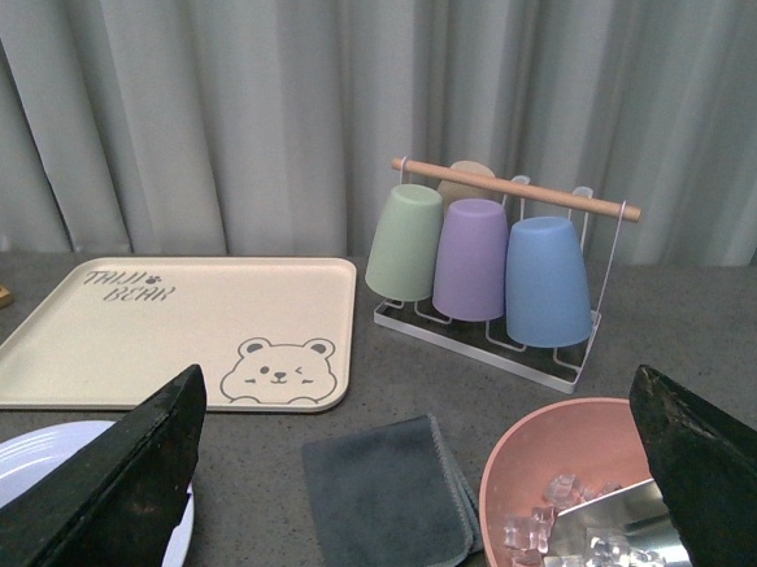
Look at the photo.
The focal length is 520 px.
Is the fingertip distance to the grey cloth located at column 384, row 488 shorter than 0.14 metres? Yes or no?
no

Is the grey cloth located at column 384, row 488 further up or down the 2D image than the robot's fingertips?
down

